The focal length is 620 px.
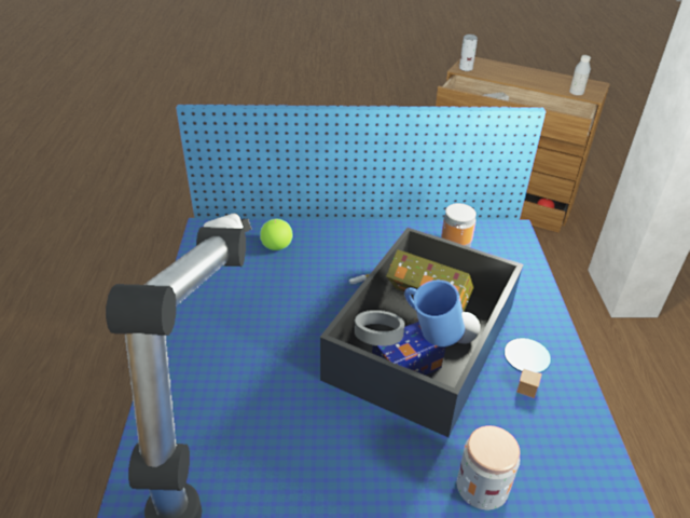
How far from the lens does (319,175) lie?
161.8cm

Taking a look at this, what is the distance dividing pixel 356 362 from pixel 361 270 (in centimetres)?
37.4

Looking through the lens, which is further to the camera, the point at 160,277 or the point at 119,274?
the point at 119,274

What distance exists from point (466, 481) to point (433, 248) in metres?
0.532

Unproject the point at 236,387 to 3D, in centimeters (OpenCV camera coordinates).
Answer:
(-20.3, 24.1, 116.1)

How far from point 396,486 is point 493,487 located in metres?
0.162

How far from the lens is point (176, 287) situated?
2.688 feet

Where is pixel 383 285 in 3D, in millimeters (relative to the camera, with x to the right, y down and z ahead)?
(81, 56, 1309)

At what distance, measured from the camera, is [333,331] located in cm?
112.8

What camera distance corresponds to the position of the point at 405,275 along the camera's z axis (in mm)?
1211

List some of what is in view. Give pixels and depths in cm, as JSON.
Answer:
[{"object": "jar", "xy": [487, 467], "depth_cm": 91.5}, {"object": "coaster", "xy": [527, 355], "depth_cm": 123.2}, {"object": "box", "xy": [424, 272], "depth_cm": 120.3}]

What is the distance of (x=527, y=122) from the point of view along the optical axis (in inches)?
60.30

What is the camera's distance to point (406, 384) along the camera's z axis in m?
1.058

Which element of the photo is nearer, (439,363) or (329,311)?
(439,363)

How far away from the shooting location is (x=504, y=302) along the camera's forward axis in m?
1.180

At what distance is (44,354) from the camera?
6.780ft

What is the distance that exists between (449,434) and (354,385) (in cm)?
18.8
